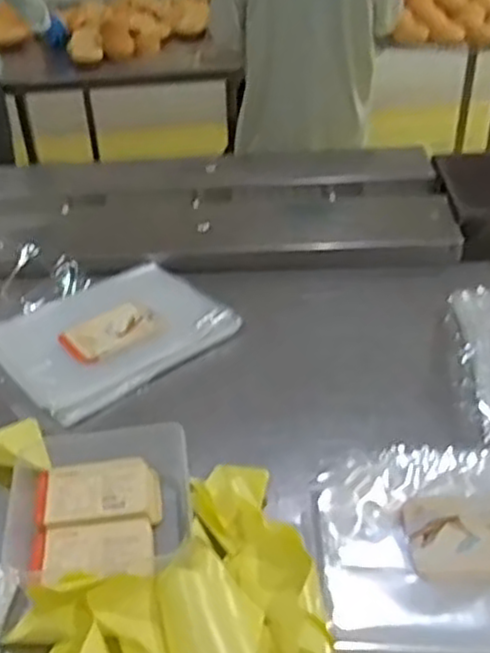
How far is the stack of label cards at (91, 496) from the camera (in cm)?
85.8
